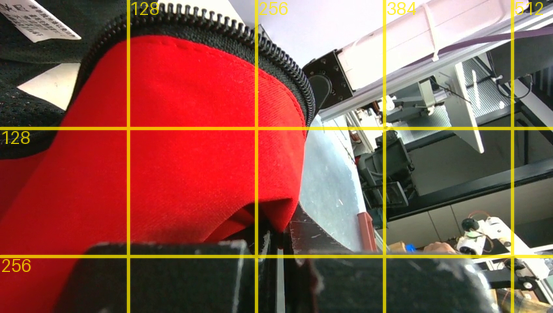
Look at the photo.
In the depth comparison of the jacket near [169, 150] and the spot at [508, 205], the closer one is the jacket near [169, 150].
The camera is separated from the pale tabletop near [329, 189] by 61.9 cm.
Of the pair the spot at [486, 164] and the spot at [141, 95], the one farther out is the spot at [486, 164].
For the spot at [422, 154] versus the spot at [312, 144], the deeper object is the spot at [422, 154].
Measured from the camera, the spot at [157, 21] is 8.1 cm away.
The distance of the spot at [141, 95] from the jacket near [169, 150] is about 1.7 cm.
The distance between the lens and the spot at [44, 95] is 17.9 cm.
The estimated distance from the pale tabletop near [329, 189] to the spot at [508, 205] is 463.3 cm.
